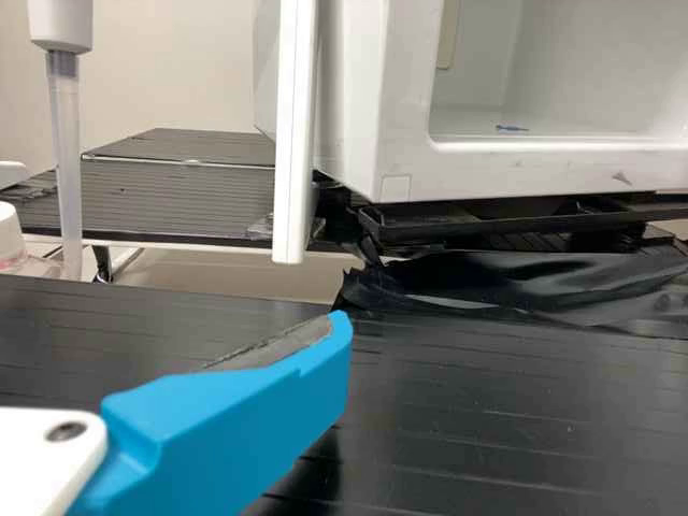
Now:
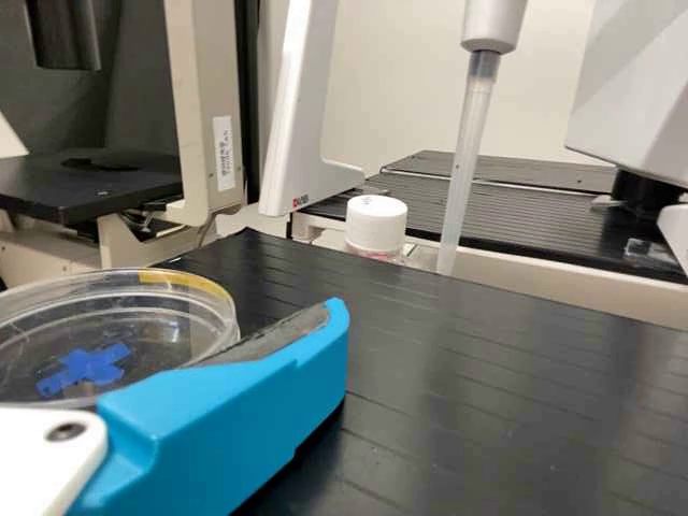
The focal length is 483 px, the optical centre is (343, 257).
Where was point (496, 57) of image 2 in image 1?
[72, 57]
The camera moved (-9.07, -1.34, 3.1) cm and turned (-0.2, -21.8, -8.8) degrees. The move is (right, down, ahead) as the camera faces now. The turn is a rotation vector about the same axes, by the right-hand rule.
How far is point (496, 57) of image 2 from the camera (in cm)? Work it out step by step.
Same point in image 1: (72, 57)
Lens distortion: small
With the camera's turn undone = (72, 57) rotated by (0.2, 21.8, 8.8) degrees = (307, 56)
Parallax in x = 307 − 496 = -189 px
Pixels from centre = 307 − 343 = -36 px
Depth = (focal length × move right − pixels from centre × move ahead) ÷ parallax = (483 × (-9.07) − (-36) × 3.1) ÷ (-189) = (-4380.81 − (-111.6)) ÷ (-189) = -4269.21 ÷ (-189) = 22.6 cm
